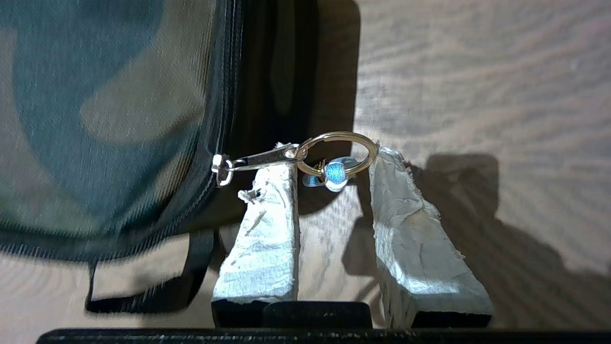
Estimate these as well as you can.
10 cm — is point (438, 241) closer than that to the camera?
Yep.

